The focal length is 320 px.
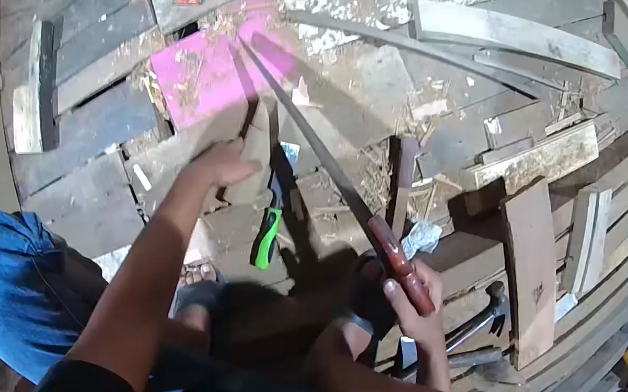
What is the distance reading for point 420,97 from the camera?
61.1 cm

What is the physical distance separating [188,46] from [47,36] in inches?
15.65

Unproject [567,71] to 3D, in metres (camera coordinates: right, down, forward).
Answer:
(0.691, -0.311, 0.608)

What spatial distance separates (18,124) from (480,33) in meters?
1.100

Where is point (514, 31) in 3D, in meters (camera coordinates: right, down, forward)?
(0.475, -0.363, 0.561)

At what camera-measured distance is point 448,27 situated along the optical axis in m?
0.555

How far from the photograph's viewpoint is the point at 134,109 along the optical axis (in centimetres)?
60.5

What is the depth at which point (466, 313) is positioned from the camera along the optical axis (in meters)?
0.568

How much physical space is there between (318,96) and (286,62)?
9.3cm

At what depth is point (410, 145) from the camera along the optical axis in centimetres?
60.5

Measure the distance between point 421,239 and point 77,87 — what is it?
843 millimetres

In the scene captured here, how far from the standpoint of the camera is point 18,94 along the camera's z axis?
505mm

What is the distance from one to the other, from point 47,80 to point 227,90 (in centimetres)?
47.1

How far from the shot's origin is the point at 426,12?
547mm

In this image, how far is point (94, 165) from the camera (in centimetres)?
61.7

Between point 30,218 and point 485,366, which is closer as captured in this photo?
point 30,218

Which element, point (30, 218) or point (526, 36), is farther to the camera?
point (526, 36)

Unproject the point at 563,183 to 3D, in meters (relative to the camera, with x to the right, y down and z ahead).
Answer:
(0.617, -0.022, 0.613)

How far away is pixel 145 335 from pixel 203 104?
47.7 centimetres

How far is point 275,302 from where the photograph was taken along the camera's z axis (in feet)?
2.230

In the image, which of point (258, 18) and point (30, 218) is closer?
point (30, 218)
